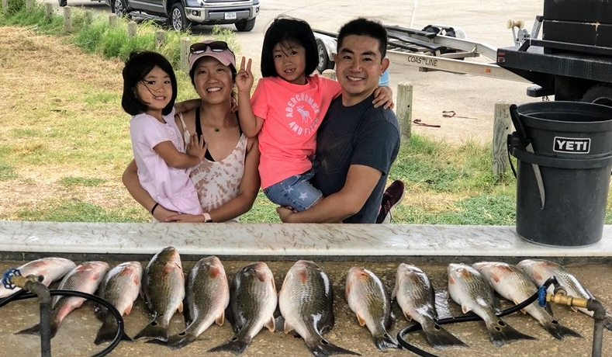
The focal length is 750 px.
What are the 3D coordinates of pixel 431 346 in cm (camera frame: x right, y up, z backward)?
(47, -62, -278)

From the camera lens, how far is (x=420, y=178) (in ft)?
26.3

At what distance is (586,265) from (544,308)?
27.1 inches

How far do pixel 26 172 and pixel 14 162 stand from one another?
0.44m

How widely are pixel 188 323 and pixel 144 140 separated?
1409 mm

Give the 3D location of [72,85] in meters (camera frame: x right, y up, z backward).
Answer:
(-3.92, 1.56, -12.60)

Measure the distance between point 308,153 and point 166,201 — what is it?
835 millimetres

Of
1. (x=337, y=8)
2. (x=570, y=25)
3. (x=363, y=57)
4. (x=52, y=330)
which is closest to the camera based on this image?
(x=52, y=330)

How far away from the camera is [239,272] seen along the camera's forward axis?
3143 mm

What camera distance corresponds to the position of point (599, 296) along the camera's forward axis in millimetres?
3244

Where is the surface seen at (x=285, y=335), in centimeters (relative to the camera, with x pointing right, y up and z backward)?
(-8, -60, -288)

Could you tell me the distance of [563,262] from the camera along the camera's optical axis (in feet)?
11.7

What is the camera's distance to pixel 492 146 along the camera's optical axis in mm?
7906

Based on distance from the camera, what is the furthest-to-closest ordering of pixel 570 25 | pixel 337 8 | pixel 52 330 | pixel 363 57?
1. pixel 337 8
2. pixel 570 25
3. pixel 363 57
4. pixel 52 330

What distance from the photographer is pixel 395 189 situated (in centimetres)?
487

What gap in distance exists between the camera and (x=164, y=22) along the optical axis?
57.6ft

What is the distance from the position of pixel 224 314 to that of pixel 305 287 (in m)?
0.34

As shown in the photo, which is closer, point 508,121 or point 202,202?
point 202,202

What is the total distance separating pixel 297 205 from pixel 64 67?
35.4 ft

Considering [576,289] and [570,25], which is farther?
[570,25]

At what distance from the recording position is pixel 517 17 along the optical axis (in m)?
19.1

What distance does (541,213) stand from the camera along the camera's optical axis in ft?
11.9

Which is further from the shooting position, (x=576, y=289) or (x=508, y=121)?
(x=508, y=121)
